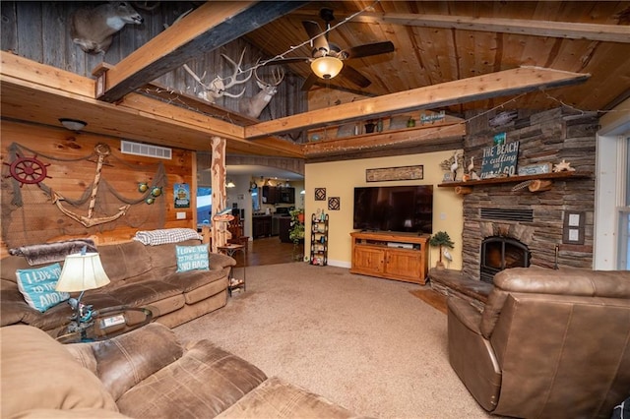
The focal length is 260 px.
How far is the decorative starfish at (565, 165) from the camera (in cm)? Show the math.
Edge pixels: (552, 169), (574, 168)
True span ≈ 24.1 cm
Span in the image = √((574 - 552)² + (169 - 168)²) = 22 px
Distance from the camera = focal length × true span / span in the image = 260 × 24.1 / 22 = 284.8 cm
